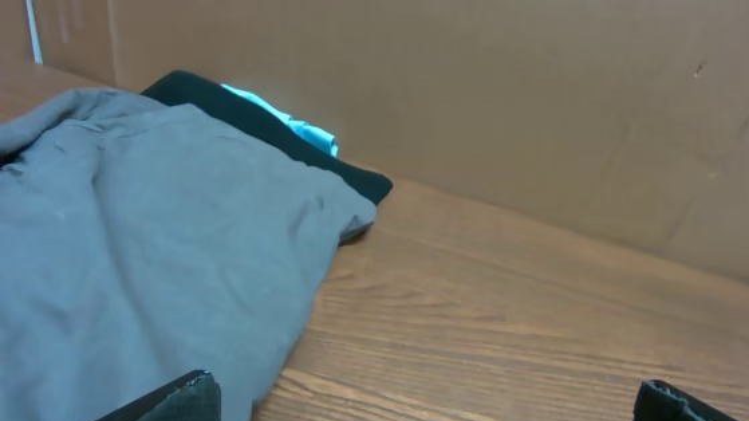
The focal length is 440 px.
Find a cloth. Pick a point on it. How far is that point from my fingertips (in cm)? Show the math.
Where the fingertips would meet: pixel (427, 397), depth ≈ 9.5 cm
Cloth: pixel (182, 87), depth ≈ 52.8 cm
Ahead = object depth − fingertip depth = 52.8 − 9.5 = 43.3 cm
Right of the fingertips ≈ -30.3 cm
Down from the fingertips ≈ -22.4 cm
Straight-line distance = √(ahead² + right² + down²) = √(43.3² + (-30.3)² + (-22.4)²) = 57.4 cm
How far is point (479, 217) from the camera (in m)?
0.58
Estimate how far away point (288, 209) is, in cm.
38.4
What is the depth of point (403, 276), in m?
0.42
